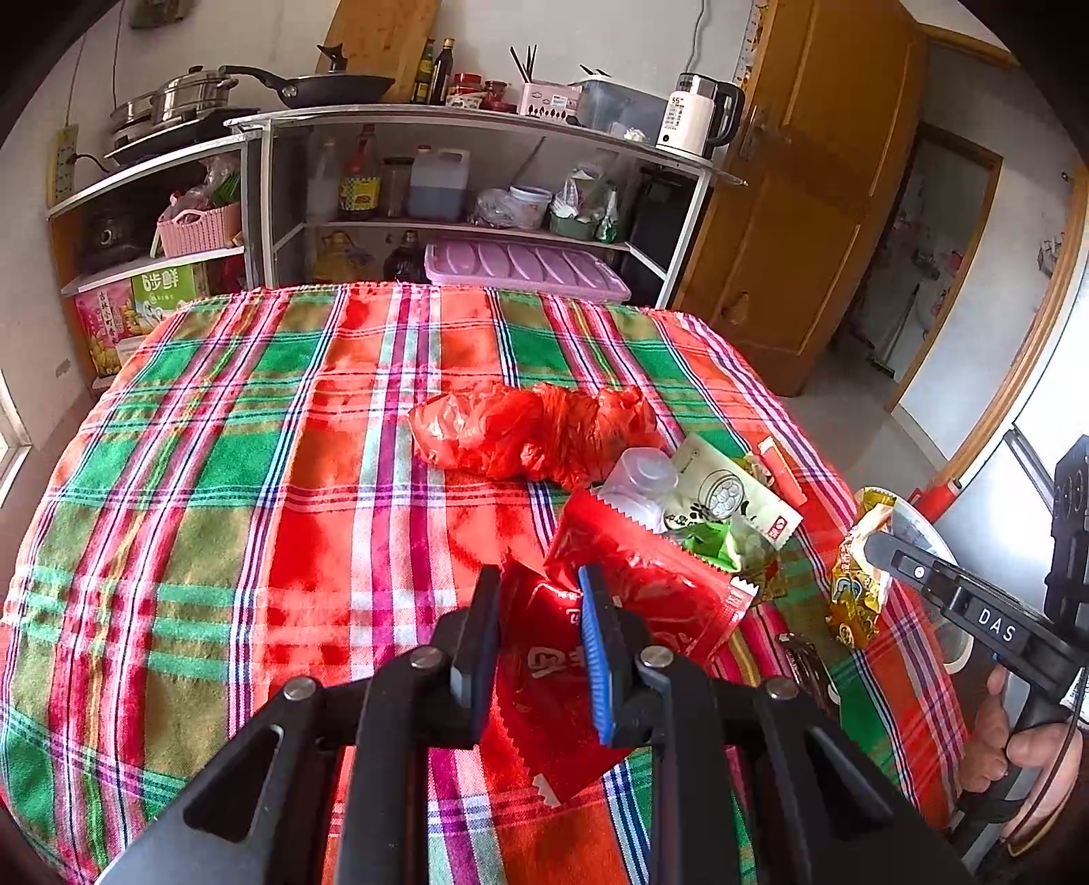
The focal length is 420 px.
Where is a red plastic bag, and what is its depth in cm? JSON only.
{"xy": [497, 431], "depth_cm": 17.3}
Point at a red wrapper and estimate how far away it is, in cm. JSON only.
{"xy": [689, 603], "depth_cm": 10.6}
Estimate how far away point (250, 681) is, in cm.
11.1
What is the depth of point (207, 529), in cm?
14.6
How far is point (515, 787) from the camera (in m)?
0.110
